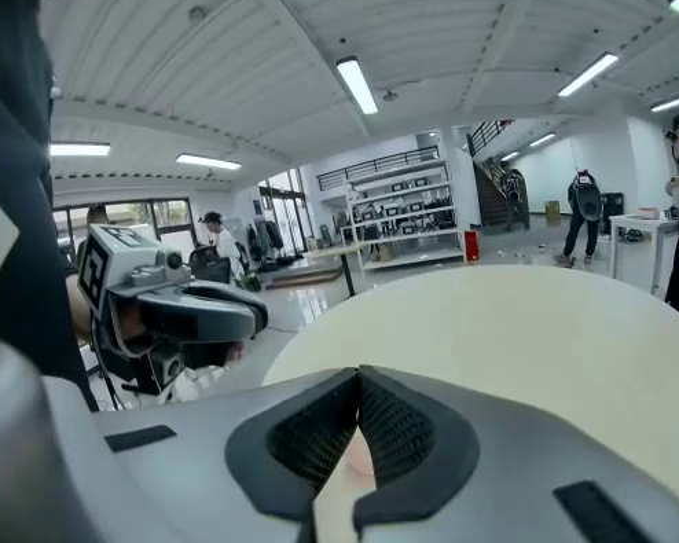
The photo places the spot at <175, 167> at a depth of 308 centimeters.
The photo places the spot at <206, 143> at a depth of 271 centimeters.
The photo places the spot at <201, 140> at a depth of 245 centimeters.
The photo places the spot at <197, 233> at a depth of 430 centimeters.
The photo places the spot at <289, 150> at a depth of 405 centimeters.
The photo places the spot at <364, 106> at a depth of 226 centimeters.
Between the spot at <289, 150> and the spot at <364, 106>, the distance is 232 centimeters.
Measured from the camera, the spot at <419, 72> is 194 centimeters away.
